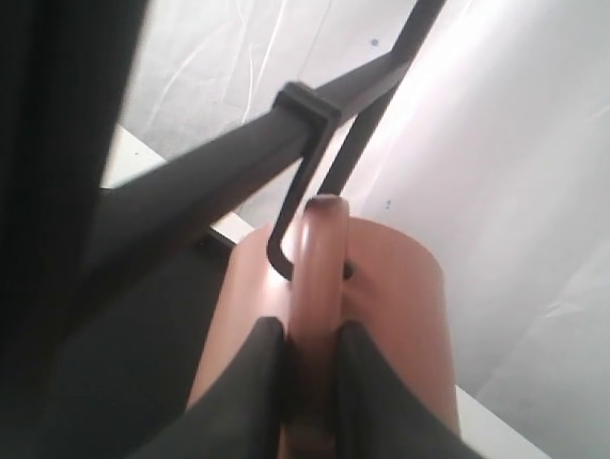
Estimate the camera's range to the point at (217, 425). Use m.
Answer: 0.074 m
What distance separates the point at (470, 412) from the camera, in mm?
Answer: 557 mm
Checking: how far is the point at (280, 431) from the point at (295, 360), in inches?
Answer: 0.6 in
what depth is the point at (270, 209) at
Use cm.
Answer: 76.7 cm
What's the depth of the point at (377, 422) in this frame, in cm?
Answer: 7.8 cm
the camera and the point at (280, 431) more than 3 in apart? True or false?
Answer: True
